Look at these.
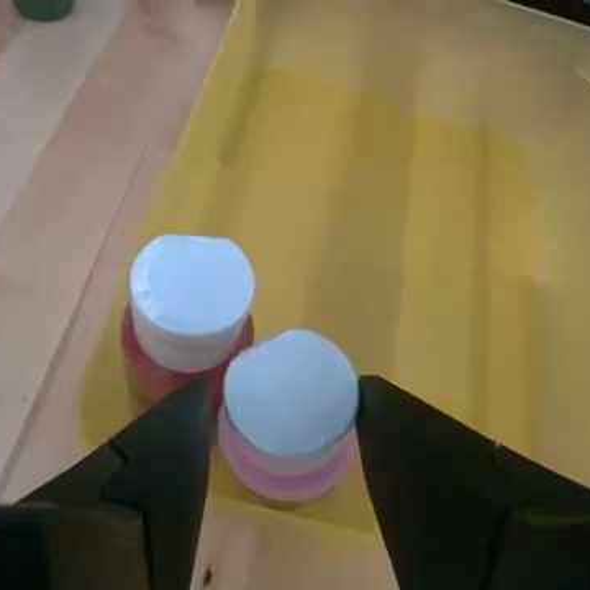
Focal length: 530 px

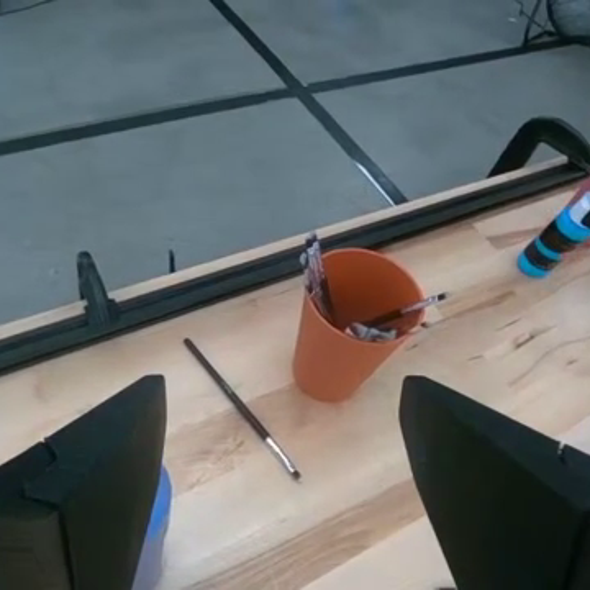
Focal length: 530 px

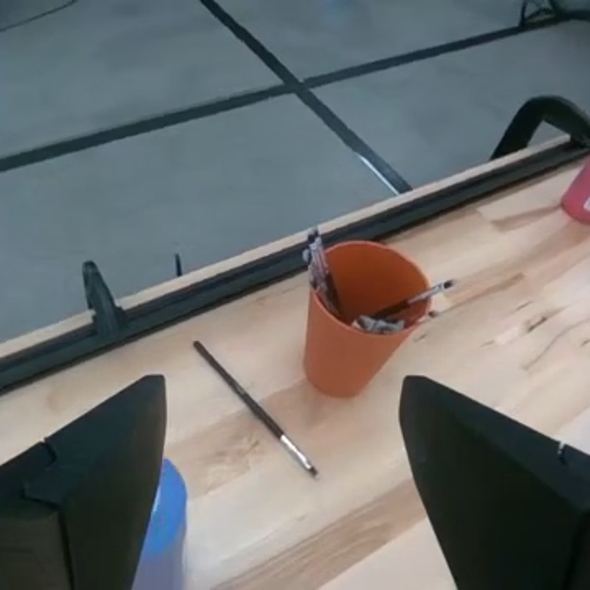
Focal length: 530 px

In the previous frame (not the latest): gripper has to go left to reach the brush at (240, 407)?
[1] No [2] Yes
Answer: [2]
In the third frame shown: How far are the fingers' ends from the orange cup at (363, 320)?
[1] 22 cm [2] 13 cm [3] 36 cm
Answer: [1]
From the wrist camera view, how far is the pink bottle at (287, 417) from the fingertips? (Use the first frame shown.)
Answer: 1 cm
